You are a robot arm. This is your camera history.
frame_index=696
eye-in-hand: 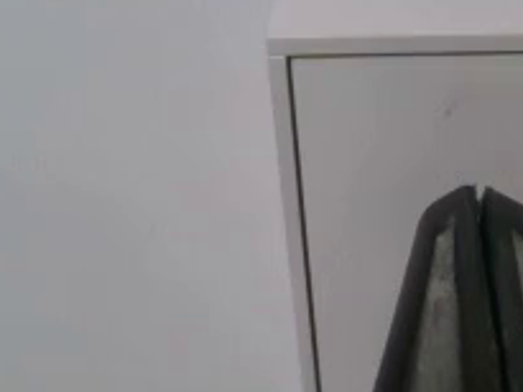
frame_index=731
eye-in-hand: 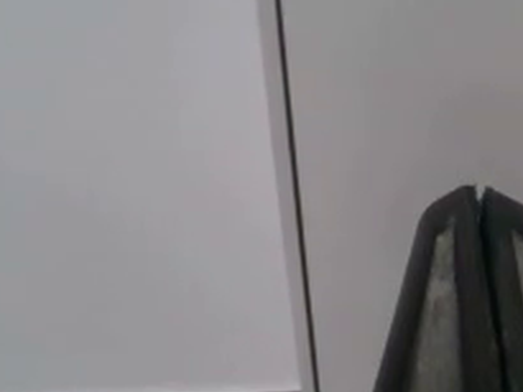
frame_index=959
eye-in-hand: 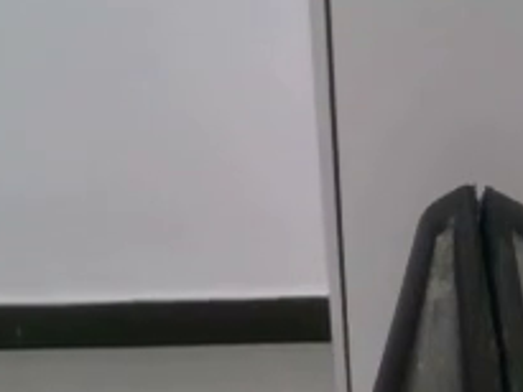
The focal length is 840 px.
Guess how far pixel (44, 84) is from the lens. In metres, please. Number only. 0.888
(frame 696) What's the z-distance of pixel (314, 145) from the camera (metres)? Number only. 0.465
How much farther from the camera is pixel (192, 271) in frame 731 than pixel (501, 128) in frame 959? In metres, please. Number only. 0.370
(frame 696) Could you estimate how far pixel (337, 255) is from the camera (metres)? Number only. 0.511
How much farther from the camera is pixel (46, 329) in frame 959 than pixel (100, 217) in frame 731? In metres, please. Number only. 0.195
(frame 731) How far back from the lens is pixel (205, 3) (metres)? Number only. 0.735
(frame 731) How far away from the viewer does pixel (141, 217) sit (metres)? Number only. 0.879
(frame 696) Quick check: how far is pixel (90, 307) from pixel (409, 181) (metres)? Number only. 0.564
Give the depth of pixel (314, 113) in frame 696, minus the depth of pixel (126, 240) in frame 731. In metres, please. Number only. -0.446
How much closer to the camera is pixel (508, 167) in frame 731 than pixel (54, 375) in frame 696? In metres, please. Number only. 0.558
